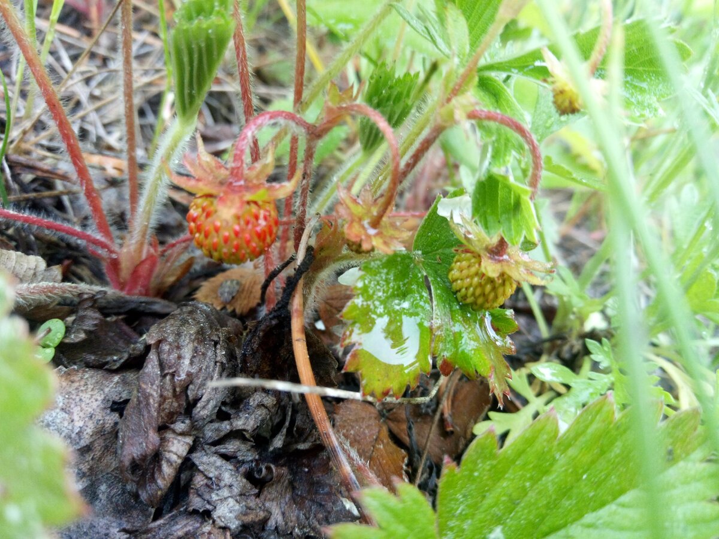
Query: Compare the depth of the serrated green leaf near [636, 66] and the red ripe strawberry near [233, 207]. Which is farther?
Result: The serrated green leaf, I'd say.
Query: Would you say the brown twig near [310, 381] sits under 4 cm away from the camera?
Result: nope
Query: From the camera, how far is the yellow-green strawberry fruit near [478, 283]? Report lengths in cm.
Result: Close to 9.4 cm.
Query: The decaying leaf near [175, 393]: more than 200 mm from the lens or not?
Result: nope
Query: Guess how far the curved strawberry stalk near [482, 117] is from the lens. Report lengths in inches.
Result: It's about 3.5 in away.
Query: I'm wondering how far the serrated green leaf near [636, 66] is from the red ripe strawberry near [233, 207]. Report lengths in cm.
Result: It's about 7.0 cm.
